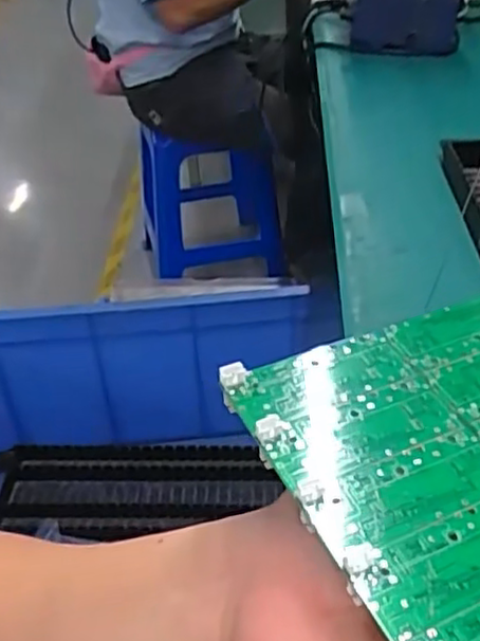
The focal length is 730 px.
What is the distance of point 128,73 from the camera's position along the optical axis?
162.3 centimetres

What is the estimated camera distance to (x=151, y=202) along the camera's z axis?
1.927m

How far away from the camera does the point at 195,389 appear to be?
0.965 metres

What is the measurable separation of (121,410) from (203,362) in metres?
0.141

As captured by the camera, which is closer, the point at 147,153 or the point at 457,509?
the point at 457,509

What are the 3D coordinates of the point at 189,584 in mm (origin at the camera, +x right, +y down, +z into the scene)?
(-18, 94, 251)

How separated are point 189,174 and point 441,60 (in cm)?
108.4

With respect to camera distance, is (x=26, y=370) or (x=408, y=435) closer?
(x=408, y=435)

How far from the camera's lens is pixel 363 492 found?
8.72 inches

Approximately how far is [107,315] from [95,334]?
0.032 metres

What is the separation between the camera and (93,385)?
963mm

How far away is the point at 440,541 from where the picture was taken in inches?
8.22

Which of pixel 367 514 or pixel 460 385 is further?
pixel 460 385

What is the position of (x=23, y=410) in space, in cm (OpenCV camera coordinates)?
(-28.8, 12.3, 98.1)

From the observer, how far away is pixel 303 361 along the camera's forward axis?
0.266 meters

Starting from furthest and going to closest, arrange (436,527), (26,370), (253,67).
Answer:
(253,67)
(26,370)
(436,527)

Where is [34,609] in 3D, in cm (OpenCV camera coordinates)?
(-8.6, 12.1, 29.6)

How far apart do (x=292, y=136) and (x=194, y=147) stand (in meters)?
0.226

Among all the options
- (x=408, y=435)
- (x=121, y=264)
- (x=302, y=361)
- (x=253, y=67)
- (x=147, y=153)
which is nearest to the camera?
(x=408, y=435)

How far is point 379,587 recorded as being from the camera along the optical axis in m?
0.198

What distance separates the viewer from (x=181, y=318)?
0.899m

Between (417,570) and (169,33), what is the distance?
4.832 ft

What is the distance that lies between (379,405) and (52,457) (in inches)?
32.66
